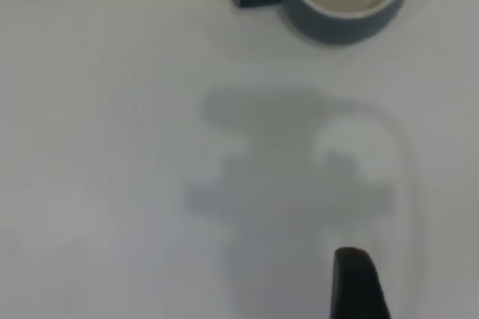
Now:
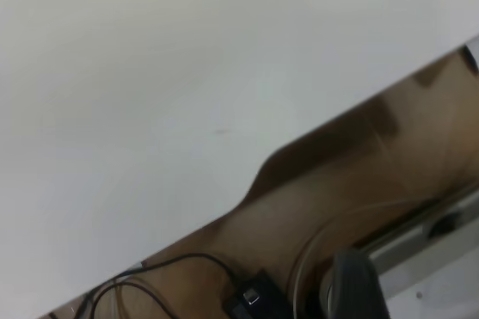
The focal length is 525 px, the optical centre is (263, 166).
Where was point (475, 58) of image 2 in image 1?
out of view
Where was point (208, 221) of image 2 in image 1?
out of view
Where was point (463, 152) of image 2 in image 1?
out of view
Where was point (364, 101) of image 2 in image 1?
out of view
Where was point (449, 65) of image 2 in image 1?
out of view
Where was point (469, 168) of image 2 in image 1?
out of view
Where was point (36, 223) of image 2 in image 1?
out of view
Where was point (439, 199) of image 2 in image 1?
out of view
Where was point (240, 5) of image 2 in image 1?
out of view
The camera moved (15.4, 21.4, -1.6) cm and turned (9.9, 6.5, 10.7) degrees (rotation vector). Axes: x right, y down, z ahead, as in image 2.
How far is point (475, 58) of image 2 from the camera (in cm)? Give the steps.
Match in image 1: out of view, so can't triangulate
Depth ≈ 139.8 cm
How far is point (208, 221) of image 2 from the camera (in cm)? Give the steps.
Match in image 1: out of view, so can't triangulate
Depth ≈ 42.8 cm
